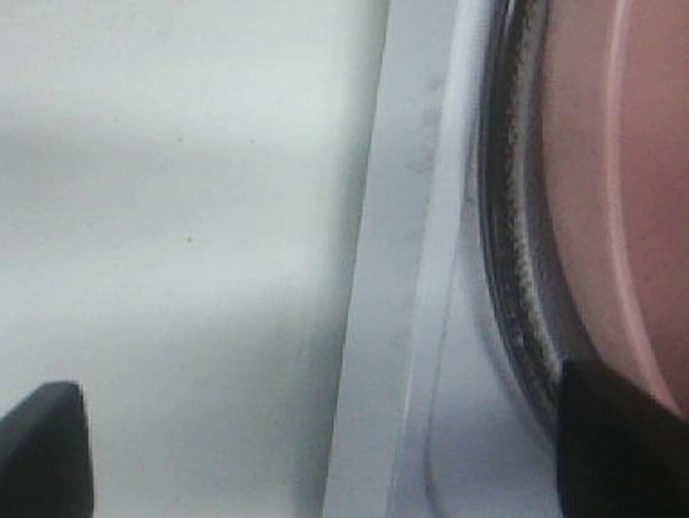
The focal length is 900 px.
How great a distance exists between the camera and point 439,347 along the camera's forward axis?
0.672 feet

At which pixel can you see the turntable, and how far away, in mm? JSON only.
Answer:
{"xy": [516, 212], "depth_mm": 188}

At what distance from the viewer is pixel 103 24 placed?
0.194 metres

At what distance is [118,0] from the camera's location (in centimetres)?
19.4

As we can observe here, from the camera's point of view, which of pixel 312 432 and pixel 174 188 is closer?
pixel 174 188

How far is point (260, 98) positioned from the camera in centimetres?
21.6

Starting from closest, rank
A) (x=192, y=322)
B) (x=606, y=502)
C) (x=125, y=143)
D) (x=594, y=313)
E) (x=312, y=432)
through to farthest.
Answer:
(x=606, y=502), (x=594, y=313), (x=125, y=143), (x=192, y=322), (x=312, y=432)

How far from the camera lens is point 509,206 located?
18.8cm

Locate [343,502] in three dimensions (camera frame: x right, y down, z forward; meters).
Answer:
(0.000, 0.059, 0.226)

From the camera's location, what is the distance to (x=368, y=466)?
21.6 centimetres

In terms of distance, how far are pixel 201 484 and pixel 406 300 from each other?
83 mm

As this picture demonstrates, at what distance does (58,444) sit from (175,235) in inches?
4.56

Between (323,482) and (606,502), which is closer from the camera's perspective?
(606,502)

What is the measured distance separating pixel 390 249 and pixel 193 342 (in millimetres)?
58

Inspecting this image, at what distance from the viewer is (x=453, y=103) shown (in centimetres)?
18.5

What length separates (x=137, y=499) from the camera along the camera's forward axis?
0.234 metres

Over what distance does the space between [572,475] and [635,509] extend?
19 mm

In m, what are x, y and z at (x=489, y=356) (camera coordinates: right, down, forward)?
(0.034, 0.023, 0.215)
